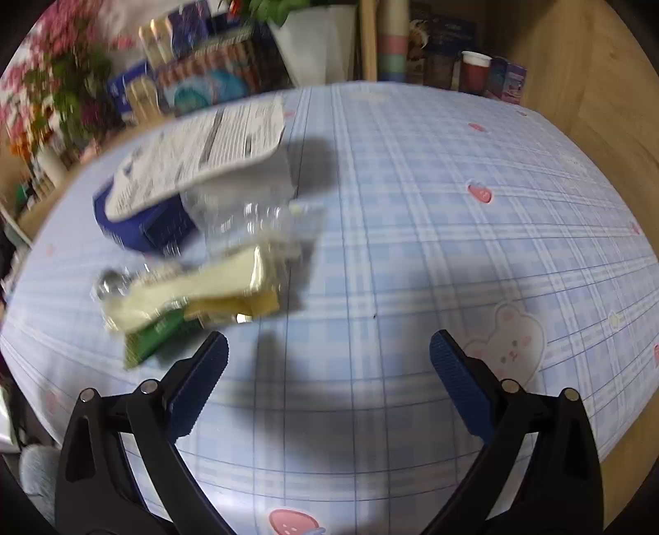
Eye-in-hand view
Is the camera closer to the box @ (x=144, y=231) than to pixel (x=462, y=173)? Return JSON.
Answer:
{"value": true}
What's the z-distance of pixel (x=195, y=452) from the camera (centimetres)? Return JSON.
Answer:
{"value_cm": 9.8}
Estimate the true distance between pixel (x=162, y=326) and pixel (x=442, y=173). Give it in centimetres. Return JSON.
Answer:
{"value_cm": 24.8}
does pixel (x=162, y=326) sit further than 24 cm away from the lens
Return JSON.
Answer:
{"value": false}
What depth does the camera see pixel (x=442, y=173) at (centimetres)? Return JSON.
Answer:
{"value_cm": 20.9}
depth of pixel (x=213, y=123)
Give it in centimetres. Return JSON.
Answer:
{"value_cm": 17.1}
